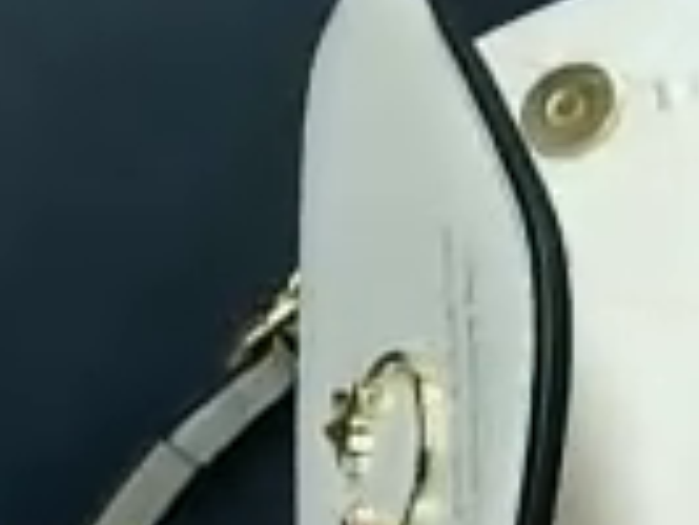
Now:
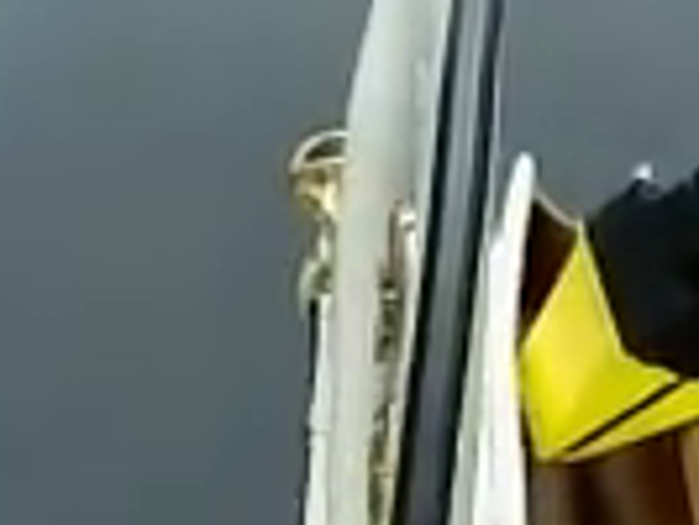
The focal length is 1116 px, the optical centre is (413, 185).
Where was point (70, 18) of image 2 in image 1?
out of view
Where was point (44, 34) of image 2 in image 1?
out of view
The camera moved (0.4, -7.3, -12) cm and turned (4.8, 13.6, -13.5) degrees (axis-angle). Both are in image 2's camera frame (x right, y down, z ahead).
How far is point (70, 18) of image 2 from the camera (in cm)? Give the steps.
Same point in image 1: out of view, so can't triangulate
Depth by eye ≈ 52.5 cm
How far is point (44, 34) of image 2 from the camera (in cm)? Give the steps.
Same point in image 1: out of view, so can't triangulate
Depth by eye ≈ 51.8 cm
